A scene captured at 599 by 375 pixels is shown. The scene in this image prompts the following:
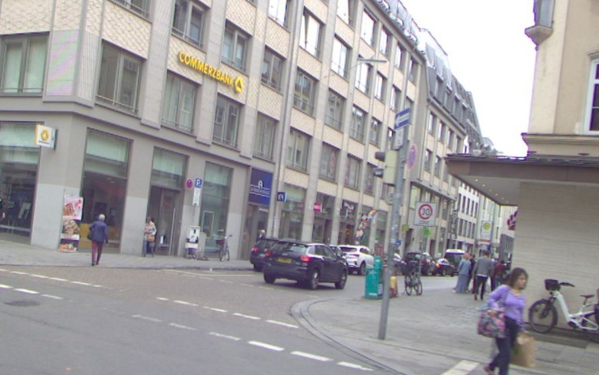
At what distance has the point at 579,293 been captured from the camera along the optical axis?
15435 mm

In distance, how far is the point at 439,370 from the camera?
933 cm

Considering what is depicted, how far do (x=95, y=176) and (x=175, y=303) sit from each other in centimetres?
1626

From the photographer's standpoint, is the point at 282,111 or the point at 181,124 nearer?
the point at 181,124

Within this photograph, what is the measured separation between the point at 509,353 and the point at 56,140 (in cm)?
1815

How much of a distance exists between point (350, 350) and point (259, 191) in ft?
83.4

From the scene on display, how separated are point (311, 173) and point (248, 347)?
32504 millimetres

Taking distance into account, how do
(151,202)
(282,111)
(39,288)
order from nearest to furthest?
(39,288) → (151,202) → (282,111)

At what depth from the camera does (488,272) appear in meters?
25.5

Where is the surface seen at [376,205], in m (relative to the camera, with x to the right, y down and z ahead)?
(5.86, 1.44, 53.29)

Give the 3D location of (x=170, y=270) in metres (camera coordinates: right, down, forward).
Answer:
(-4.51, 2.77, 22.56)

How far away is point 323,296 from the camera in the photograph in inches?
759

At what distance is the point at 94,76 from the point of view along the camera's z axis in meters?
23.1

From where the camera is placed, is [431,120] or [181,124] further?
[431,120]

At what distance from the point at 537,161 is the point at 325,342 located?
265 inches

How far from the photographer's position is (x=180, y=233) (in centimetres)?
2902

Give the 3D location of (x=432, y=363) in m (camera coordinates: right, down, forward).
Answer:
(1.91, 2.47, 9.84)

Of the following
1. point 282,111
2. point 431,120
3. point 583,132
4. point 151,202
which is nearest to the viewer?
point 583,132

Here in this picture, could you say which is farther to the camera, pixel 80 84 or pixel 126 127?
pixel 126 127

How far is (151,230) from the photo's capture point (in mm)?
26062

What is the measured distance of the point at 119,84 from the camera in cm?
2456

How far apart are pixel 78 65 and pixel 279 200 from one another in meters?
16.9

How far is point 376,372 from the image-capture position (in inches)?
343
